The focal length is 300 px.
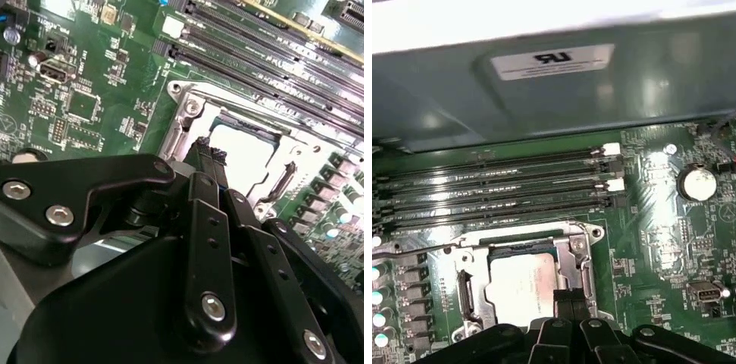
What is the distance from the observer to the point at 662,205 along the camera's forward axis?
18.9cm

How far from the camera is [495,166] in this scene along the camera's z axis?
0.19 metres

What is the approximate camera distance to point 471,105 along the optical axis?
11.0cm

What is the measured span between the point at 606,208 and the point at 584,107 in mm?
76

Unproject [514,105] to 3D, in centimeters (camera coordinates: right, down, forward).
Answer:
(-1.5, -3.0, 11.7)

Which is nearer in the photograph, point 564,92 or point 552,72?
point 552,72

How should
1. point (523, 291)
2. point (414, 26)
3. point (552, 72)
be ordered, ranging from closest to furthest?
point (414, 26) < point (552, 72) < point (523, 291)

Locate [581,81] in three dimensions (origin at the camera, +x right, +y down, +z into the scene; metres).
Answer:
(0.009, -0.032, 0.097)

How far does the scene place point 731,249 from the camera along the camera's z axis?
0.19 meters

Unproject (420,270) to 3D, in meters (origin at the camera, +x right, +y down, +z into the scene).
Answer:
(-0.082, 0.054, 0.183)

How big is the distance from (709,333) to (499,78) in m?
0.20

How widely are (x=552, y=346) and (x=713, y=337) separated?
0.15 m

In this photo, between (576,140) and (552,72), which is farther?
(576,140)

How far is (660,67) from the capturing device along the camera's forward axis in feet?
0.30

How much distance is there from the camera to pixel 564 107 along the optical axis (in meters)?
0.13

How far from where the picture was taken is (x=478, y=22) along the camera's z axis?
61 mm

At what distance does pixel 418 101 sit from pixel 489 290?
12.4 cm

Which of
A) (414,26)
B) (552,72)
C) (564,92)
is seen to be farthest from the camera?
(564,92)

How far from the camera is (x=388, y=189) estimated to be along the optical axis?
7.24 inches

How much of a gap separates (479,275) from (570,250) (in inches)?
2.26

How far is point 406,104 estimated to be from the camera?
0.332 feet

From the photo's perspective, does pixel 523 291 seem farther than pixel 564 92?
Yes

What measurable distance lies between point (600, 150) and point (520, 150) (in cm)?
4.9
